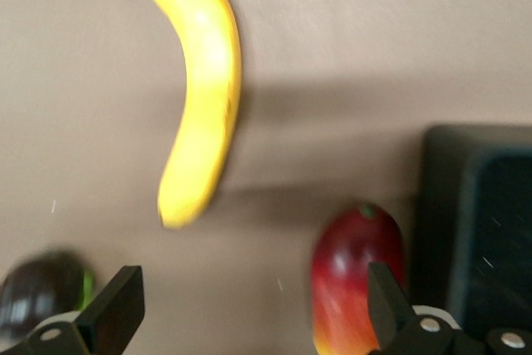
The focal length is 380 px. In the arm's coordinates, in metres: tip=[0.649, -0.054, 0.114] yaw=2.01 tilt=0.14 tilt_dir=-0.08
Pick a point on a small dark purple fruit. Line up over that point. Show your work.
Small dark purple fruit: pixel (50, 283)
Where the gripper would land: (278, 177)
Offset right in the image: about -0.163 m
Offset up in the image: about -0.066 m
Image right, in the arm's axes = (cos(yaw), sin(yaw)) = (cos(2.01), sin(2.01)) = (-0.425, 0.905)
Image up, in the arm's axes = (-sin(yaw), cos(yaw)) = (-0.905, -0.425)
Move = offset right * image right + offset up * image up = -0.163 * (-0.425, 0.905) + (-0.066) * (-0.905, -0.425) = (0.129, -0.119) m
New position = tip + move = (0.649, -0.054) + (0.129, -0.119) = (0.778, -0.173) m
Length of the move = sqrt(0.129^2 + (-0.119)^2) = 0.176 m
Lined up to begin with (within 0.02 m)? 0.176 >= 0.02, so no
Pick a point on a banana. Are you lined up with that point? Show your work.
Banana: pixel (198, 11)
Where the gripper would land: (278, 177)
Offset right in the image: about -0.043 m
Offset up in the image: about 0.117 m
Image right, in the arm's axes = (cos(yaw), sin(yaw)) = (cos(2.01), sin(2.01)) = (-0.425, 0.905)
Image up, in the arm's axes = (-sin(yaw), cos(yaw)) = (-0.905, -0.425)
Move = offset right * image right + offset up * image up = -0.043 * (-0.425, 0.905) + 0.117 * (-0.905, -0.425) = (-0.088, -0.089) m
New position = tip + move = (0.649, -0.054) + (-0.088, -0.089) = (0.561, -0.143) m
Length of the move = sqrt((-0.088)^2 + (-0.089)^2) = 0.125 m
Lined up (within 0.02 m)? 0.125 >= 0.02, so no
